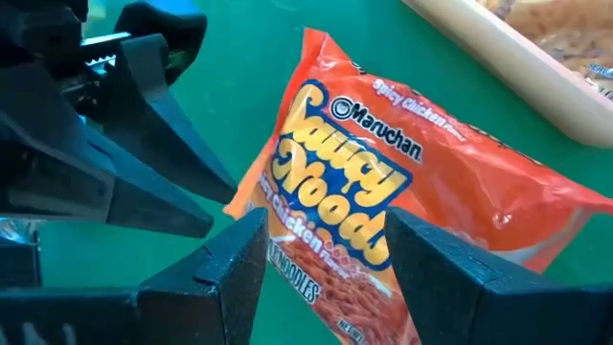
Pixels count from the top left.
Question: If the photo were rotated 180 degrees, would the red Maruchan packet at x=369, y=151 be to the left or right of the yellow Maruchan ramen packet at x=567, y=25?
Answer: right

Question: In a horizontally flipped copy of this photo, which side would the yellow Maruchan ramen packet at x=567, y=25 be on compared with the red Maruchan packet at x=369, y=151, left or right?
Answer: left

